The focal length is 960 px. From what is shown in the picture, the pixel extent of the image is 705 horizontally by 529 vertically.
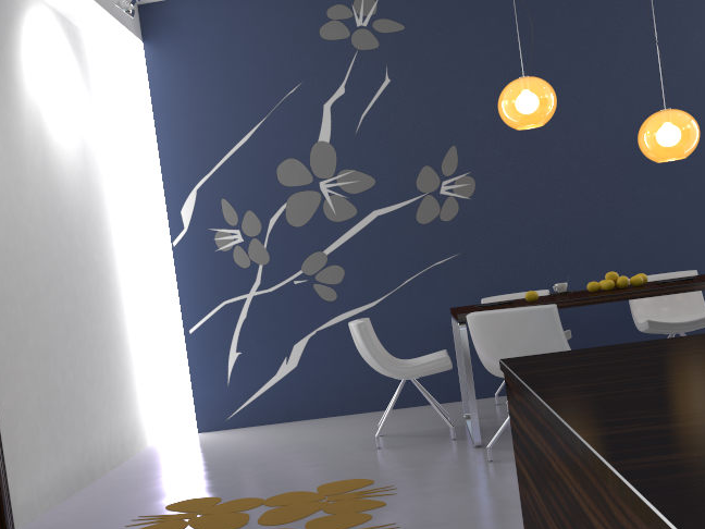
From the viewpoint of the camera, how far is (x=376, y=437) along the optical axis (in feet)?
19.6

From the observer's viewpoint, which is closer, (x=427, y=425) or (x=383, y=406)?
(x=427, y=425)

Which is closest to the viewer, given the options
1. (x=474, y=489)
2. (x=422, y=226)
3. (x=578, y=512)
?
(x=578, y=512)

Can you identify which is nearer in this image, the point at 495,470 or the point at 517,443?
the point at 517,443

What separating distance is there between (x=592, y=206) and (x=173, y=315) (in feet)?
11.5

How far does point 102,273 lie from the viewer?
22.6 ft

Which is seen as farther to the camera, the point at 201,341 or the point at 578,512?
the point at 201,341

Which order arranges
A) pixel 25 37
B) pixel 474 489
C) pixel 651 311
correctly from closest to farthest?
1. pixel 474 489
2. pixel 25 37
3. pixel 651 311

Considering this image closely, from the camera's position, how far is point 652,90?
7584 millimetres

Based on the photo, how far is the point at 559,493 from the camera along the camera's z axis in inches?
48.2

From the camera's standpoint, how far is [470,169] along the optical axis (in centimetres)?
766

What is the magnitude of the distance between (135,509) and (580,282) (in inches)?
160

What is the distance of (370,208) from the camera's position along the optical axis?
7.71 m

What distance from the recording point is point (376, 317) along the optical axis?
25.3 feet

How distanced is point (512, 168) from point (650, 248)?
1.22m

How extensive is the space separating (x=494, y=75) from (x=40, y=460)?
4.50 metres

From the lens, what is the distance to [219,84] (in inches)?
307

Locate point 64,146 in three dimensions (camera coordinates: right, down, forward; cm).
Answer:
(-194, -80, 650)

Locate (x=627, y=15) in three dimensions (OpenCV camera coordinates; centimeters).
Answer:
(210, -189, 761)

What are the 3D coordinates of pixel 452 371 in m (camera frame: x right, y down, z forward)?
(0.79, 0.85, 7.65)

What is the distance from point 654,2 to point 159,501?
5.27 meters

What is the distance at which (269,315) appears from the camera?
7.75 m

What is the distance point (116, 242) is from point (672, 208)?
4.28 m
